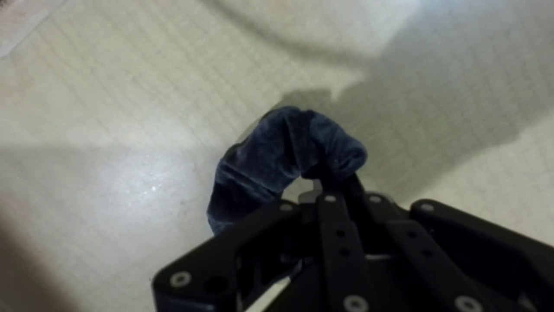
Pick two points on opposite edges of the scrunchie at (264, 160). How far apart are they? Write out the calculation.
True size ≈ 6.9 cm
Opposite edges: (213, 185), (343, 129)
Apparent size = √((343 − 213)² + (185 − 129)²) = 142 px
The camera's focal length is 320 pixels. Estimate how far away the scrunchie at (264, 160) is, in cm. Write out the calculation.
Depth = focal length × true size ÷ apparent size = 320 × 6.9 ÷ 142 = 15.5 cm
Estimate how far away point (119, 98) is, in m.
0.165
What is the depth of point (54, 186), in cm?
17.7
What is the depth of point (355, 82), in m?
0.168
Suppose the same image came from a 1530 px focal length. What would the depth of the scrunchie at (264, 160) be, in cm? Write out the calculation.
Depth = focal length × true size ÷ apparent size = 1530 × 6.9 ÷ 142 = 74.3 cm
